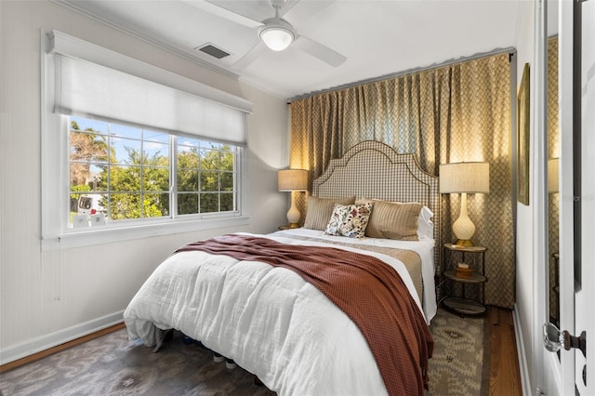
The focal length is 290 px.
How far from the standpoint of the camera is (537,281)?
1295 millimetres

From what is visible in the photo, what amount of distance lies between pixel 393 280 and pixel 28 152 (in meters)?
2.69

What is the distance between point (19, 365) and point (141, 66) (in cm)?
251

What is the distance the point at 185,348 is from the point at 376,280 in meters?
1.52

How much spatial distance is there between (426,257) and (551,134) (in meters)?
1.64

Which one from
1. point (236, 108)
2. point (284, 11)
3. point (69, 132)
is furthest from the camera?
point (236, 108)

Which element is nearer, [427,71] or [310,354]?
[310,354]

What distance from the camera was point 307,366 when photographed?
49.4 inches

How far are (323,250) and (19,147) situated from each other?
7.46 feet

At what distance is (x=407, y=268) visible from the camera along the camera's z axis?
2.16 metres

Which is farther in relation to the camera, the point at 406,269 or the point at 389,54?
the point at 389,54

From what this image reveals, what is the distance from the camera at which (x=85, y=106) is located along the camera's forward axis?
2.40m

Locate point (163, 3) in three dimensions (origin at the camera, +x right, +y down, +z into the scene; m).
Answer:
(-1.06, -1.53, 2.31)

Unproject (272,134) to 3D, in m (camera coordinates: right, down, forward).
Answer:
(-0.36, -0.94, 4.34)

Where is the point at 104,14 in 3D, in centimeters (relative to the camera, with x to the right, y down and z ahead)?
(-161, -153, 245)

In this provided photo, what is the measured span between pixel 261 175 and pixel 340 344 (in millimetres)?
3121

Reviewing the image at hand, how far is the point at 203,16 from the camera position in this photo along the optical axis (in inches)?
96.4

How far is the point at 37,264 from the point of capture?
218 cm

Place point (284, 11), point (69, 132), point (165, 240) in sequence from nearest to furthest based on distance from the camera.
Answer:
point (284, 11) → point (69, 132) → point (165, 240)

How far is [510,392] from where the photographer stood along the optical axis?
1.70m

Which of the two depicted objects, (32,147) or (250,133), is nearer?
(32,147)

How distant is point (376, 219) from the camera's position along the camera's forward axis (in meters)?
3.00

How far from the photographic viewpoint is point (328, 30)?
2641 millimetres
